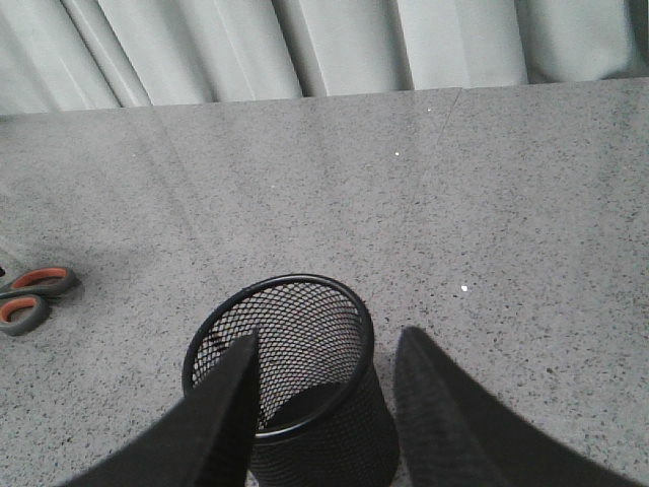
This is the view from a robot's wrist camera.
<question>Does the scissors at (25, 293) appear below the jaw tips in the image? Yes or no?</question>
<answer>No.</answer>
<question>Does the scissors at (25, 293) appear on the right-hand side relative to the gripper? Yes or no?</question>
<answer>No.</answer>
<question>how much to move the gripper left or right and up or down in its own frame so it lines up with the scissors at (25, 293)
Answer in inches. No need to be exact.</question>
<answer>11 in to the left, 6 in down.</answer>
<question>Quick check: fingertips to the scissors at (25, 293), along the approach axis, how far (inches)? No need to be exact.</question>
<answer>12 in.</answer>
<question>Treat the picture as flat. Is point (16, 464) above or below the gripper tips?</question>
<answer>Below.</answer>
